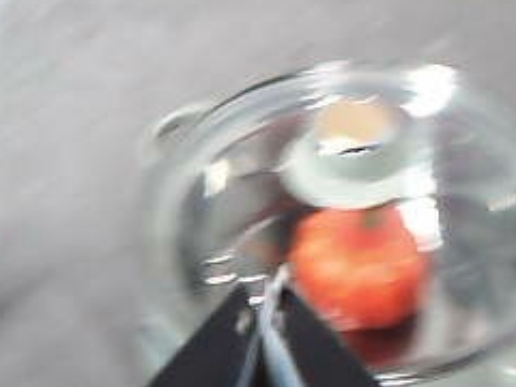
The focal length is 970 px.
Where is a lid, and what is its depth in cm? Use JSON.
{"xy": [334, 136], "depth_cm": 48.8}
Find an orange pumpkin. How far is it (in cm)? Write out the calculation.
Pixel: (357, 263)
Edge pixels: (294, 272), (427, 263)
Span in pixels = √((427 - 294)² + (272 - 263)²) = 133 px
Physical span ≈ 7.6 cm
Depth = focal length · physical span / span in pixels = 970 · 7.6 / 133 = 55.4 cm
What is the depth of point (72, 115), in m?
0.81
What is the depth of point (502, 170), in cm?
56.6
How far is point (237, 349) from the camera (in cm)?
10.8
